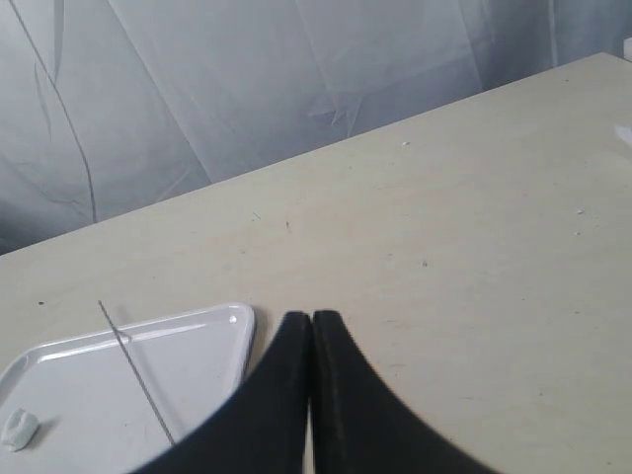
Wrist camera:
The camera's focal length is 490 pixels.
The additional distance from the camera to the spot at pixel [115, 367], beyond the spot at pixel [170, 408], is 6.2 centimetres.
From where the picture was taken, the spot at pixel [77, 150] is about 80.4 centimetres away.
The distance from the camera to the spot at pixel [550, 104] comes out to 58.2 centimetres.
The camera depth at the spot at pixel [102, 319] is 51.0 centimetres.
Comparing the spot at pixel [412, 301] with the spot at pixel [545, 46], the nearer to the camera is the spot at pixel [412, 301].
